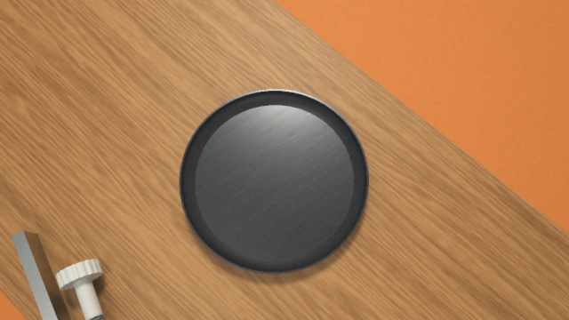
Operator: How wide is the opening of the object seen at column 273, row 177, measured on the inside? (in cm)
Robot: 13.6
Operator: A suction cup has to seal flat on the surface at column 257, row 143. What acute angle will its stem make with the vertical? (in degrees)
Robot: 0
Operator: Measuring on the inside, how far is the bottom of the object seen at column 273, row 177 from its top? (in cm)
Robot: 0.8
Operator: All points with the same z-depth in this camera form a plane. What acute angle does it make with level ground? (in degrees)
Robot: 15
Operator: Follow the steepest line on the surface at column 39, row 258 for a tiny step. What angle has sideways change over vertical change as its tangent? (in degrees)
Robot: 0
